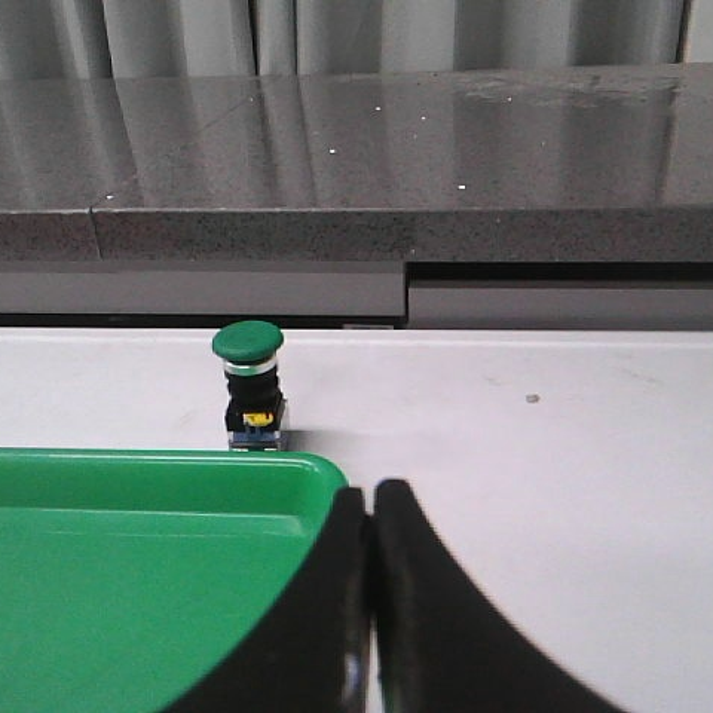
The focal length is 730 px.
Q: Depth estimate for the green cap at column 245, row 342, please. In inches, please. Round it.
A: 15 in.
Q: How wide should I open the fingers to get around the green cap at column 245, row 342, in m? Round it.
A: 0.04 m.
